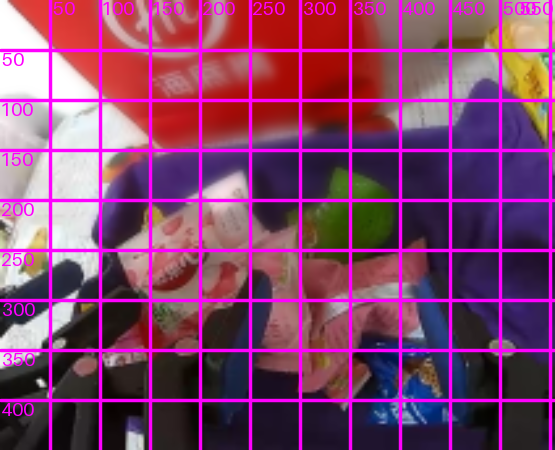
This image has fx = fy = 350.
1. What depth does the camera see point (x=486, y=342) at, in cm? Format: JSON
{"value_cm": 7.1}
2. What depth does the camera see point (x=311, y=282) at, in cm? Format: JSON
{"value_cm": 18.1}
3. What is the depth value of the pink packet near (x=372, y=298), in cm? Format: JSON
{"value_cm": 15.8}
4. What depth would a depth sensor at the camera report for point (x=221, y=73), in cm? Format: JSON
{"value_cm": 22.8}
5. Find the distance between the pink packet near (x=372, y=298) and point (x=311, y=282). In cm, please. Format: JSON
{"value_cm": 3.5}
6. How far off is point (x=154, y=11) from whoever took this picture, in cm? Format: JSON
{"value_cm": 17.4}
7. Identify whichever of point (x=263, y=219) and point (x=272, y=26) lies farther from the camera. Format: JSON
{"value": "point (x=263, y=219)"}
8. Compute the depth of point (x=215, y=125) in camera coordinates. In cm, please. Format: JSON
{"value_cm": 29.4}
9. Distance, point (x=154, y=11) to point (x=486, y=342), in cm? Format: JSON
{"value_cm": 22.6}
